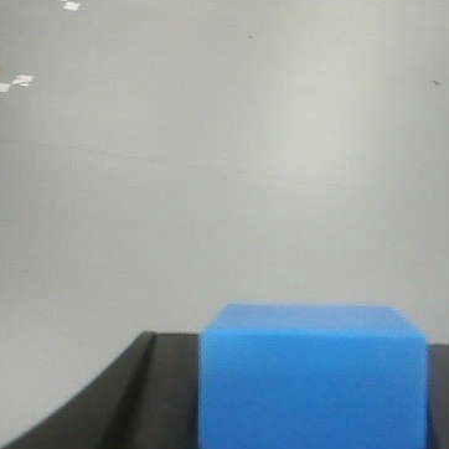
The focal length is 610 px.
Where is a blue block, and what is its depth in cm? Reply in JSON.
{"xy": [313, 391], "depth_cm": 9.7}
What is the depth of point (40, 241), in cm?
142.7
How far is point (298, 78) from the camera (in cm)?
214.9
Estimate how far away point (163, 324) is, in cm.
131.3
